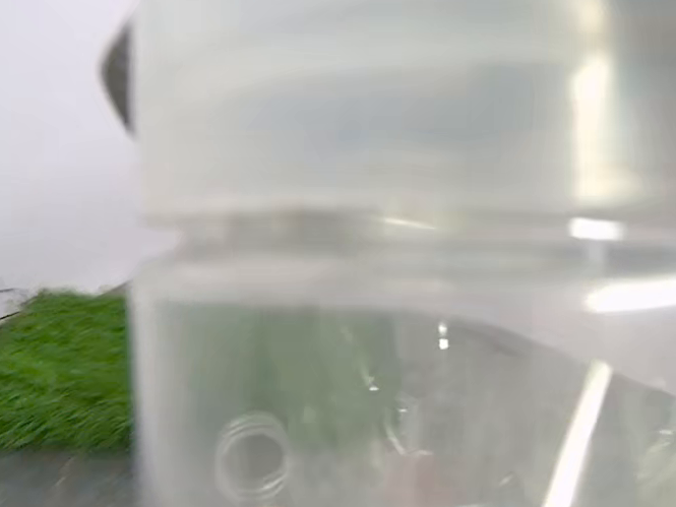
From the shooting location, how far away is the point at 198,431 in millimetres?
65

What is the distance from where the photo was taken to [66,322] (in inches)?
25.48

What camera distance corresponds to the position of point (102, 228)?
788 millimetres

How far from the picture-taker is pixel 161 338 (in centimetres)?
6.8

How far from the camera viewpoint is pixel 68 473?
0.552m

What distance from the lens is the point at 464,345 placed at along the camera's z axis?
57 mm

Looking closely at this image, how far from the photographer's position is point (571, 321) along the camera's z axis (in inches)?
2.25

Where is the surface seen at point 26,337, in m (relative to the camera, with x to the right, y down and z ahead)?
(-0.251, 0.070, 0.634)

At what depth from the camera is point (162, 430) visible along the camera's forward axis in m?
0.068

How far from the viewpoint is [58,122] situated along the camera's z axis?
724 mm
